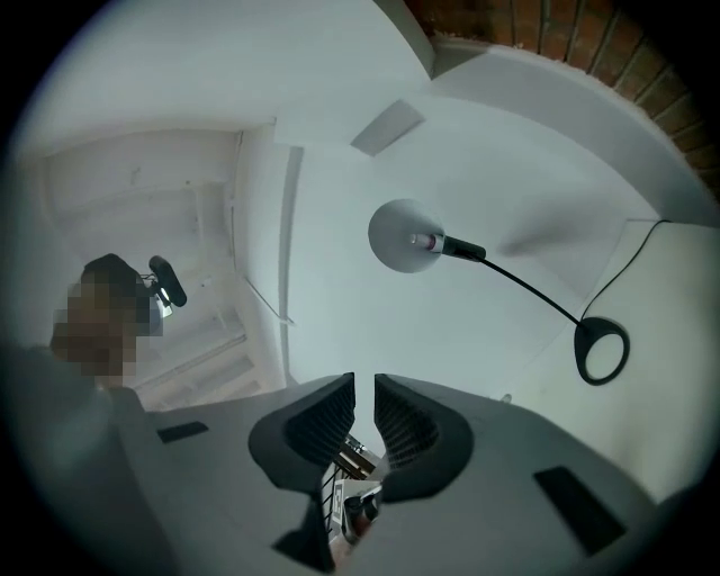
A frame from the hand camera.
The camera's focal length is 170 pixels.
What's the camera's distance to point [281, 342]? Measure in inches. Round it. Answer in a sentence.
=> Relative to the camera, point [281, 342] sits at a depth of 56 inches.
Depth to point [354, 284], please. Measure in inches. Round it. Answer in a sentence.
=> As far as I can tell, point [354, 284] is 30 inches from the camera.
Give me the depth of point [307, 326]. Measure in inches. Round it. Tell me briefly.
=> The depth at point [307, 326] is 45 inches.
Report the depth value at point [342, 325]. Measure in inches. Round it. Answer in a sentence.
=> The estimated depth of point [342, 325] from the camera is 35 inches.
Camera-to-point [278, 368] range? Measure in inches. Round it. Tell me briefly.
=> From the lens, point [278, 368] is about 72 inches away.
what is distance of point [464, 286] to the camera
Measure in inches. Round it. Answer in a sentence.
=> Seen from the camera, point [464, 286] lies at a depth of 19 inches.
